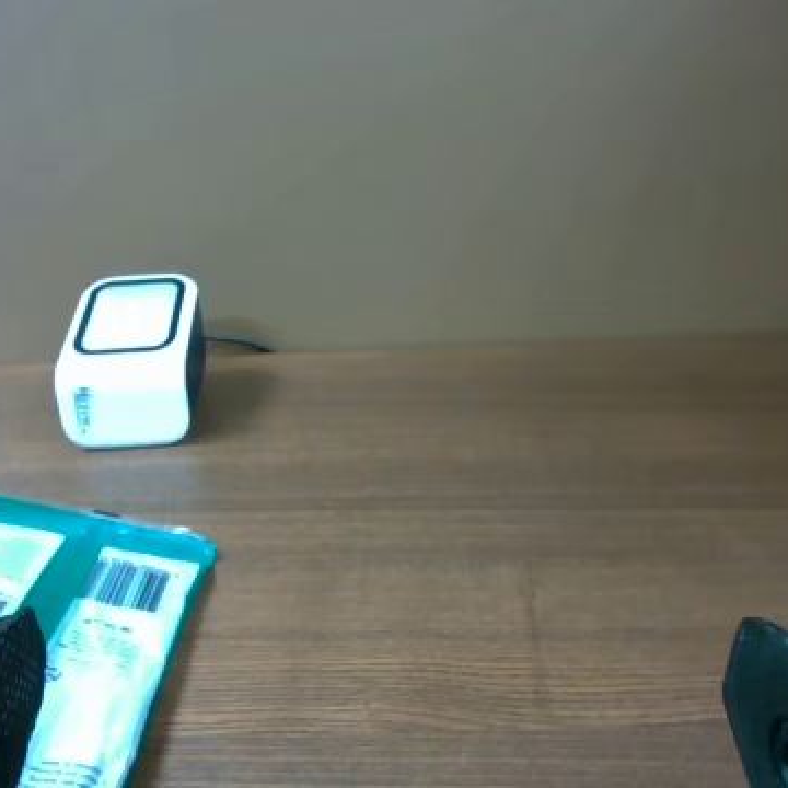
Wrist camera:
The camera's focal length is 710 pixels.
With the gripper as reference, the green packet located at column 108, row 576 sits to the left.
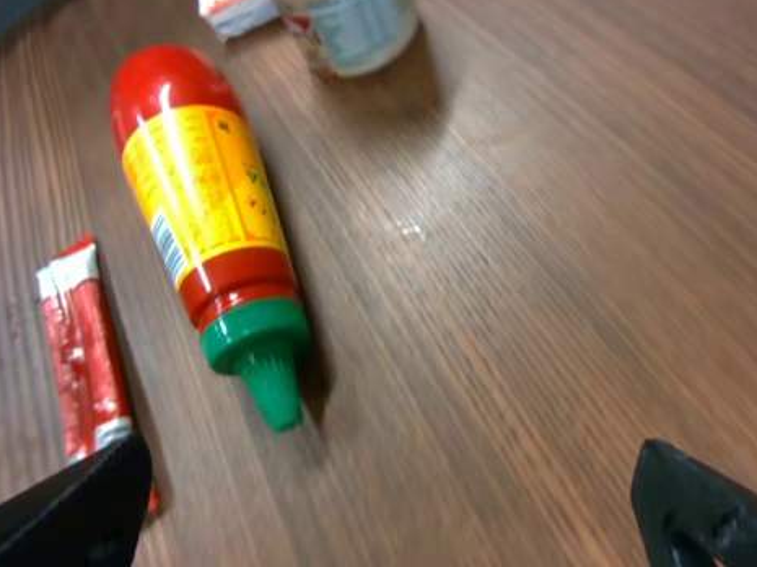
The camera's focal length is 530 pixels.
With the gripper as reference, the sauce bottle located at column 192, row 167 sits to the left.
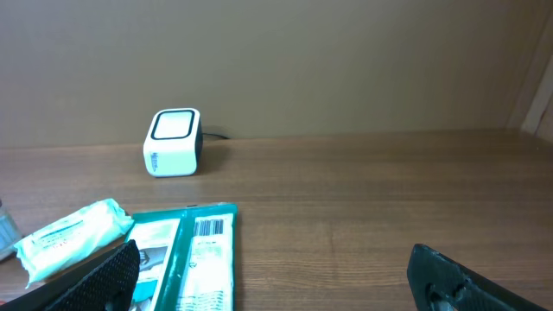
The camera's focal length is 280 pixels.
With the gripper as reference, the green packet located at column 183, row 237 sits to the left.
